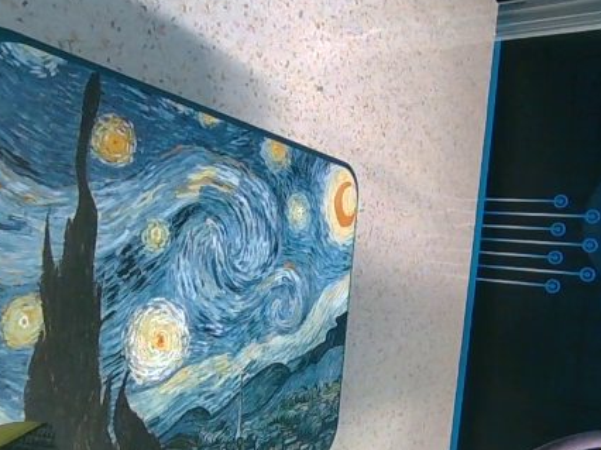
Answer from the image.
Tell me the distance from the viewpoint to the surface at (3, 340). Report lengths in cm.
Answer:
11
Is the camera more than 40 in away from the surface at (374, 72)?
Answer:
no
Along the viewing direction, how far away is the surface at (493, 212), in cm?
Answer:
75
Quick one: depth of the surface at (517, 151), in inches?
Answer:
30
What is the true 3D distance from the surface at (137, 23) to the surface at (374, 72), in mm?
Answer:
234
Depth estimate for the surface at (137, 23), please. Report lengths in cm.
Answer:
23
